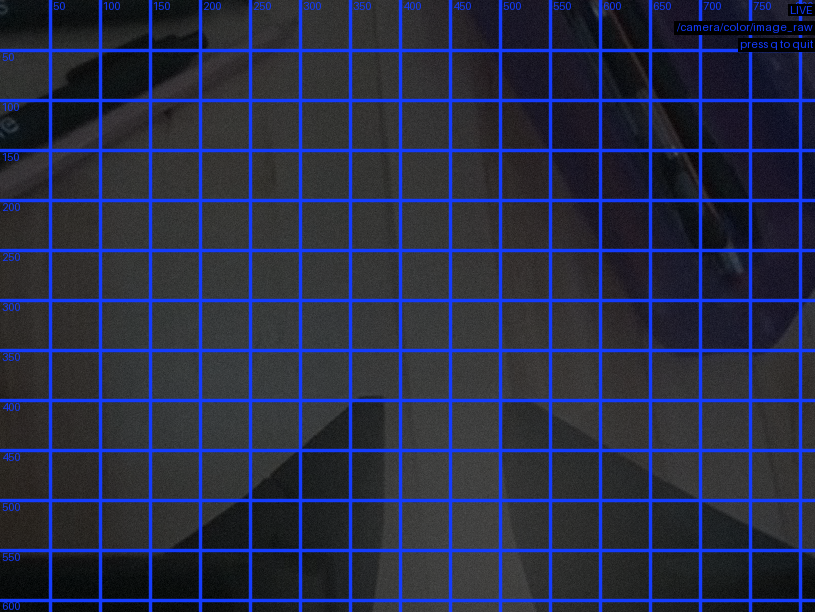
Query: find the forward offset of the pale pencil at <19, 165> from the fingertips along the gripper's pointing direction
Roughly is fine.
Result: 7 centimeters
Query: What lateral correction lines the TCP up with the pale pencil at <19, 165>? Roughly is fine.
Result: 10 centimeters to the left
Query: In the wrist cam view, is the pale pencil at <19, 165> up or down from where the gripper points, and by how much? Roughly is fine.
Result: 3 centimeters up
